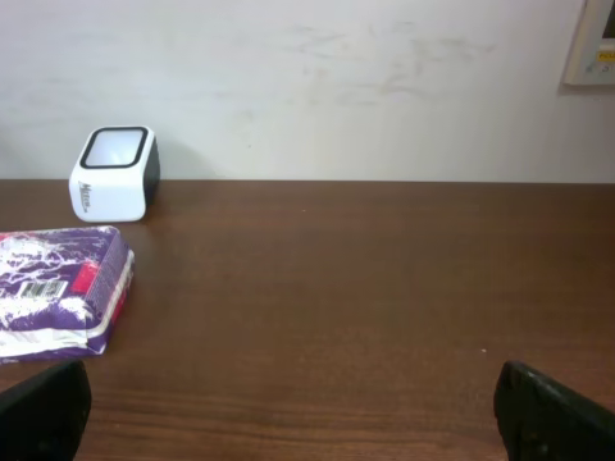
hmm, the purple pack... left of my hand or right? left
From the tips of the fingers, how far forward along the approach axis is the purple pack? 17.6 cm
